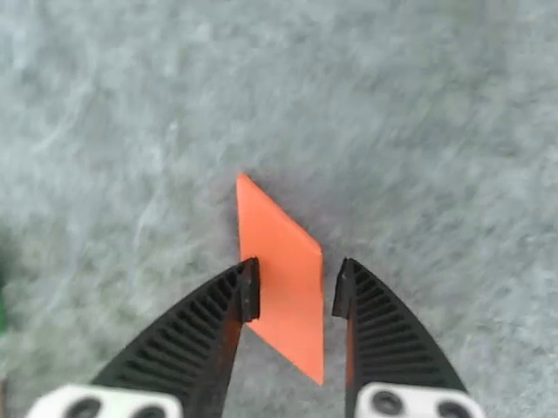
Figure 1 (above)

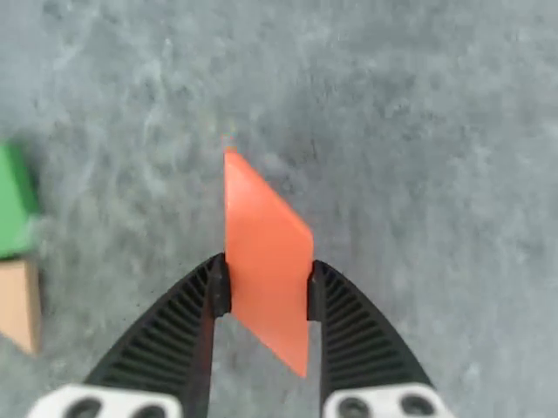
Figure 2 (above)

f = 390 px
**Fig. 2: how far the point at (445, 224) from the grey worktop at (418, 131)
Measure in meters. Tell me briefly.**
Around 0.044 m, point to point.

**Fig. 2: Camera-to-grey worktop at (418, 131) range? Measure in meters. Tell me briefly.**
Looks like 0.172 m.

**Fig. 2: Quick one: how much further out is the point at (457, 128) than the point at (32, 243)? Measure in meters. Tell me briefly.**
Roughly 0.025 m.

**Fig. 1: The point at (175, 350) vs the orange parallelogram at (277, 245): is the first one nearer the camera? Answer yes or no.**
Yes.

